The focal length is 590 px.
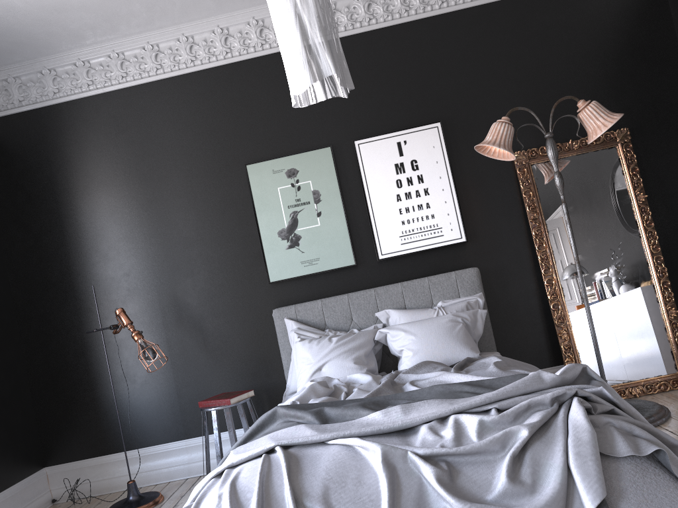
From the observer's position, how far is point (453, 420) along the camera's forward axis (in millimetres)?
2598

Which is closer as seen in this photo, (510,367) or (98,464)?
(510,367)

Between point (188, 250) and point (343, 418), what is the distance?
110 inches

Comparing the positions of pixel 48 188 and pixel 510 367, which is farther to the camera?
pixel 48 188

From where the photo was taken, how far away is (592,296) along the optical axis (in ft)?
16.0

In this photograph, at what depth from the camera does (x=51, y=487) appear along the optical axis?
5227mm

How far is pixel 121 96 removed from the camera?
5294 millimetres

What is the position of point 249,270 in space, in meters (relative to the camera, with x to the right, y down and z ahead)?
(-0.79, 0.05, 5.19)

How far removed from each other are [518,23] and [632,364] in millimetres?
3040

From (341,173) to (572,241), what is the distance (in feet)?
6.52

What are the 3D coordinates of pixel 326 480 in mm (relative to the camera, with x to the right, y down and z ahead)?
(-54, 899, 2455)

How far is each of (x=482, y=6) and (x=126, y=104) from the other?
327 cm

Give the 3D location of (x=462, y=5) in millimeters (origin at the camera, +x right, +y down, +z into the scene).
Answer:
(1071, -2258, 5092)

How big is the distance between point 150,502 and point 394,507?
2894mm

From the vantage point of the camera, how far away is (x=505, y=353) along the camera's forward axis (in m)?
5.03

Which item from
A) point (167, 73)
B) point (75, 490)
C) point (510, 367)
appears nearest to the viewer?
point (510, 367)

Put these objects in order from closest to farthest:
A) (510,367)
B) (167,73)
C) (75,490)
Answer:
(510,367) < (75,490) < (167,73)

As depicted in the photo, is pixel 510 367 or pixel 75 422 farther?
pixel 75 422

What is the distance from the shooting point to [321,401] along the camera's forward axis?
335 centimetres

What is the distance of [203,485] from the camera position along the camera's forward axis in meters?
2.78

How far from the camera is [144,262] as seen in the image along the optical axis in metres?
5.24

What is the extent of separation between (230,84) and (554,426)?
4.07 m

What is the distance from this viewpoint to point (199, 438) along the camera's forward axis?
204 inches
